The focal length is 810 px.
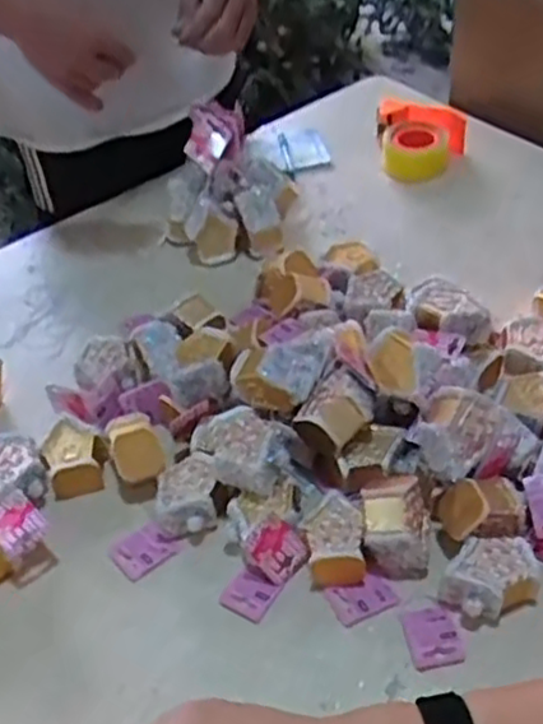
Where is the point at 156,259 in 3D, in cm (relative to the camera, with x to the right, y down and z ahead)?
(-15.8, -13.8, 115.5)

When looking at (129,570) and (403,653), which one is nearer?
(403,653)

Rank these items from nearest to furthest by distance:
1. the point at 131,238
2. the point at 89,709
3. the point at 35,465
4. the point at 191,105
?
the point at 89,709 → the point at 35,465 → the point at 191,105 → the point at 131,238

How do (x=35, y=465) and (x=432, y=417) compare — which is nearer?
(x=432, y=417)

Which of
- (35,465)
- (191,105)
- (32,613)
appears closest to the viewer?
(32,613)

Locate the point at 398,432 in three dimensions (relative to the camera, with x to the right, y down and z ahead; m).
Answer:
(0.130, 0.073, 0.817)

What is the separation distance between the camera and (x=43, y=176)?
3.994ft

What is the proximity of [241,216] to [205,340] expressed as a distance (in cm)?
29.7

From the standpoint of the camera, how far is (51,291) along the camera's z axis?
110.5 centimetres

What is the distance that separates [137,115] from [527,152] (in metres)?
0.575

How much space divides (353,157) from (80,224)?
0.425m

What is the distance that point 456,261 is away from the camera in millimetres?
1175

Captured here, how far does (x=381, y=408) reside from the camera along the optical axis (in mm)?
821

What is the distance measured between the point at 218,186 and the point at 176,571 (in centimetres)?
54.9

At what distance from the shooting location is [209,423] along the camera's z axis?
82.0 cm

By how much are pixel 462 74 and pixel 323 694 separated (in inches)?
47.44

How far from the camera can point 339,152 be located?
129.3 centimetres

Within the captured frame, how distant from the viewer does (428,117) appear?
1267mm

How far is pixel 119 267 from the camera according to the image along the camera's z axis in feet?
3.793

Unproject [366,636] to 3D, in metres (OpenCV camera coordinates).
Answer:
(0.085, 0.246, 0.694)

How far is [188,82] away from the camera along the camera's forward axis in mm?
1331

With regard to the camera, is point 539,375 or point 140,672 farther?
point 539,375

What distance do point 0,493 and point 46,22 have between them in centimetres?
50.9
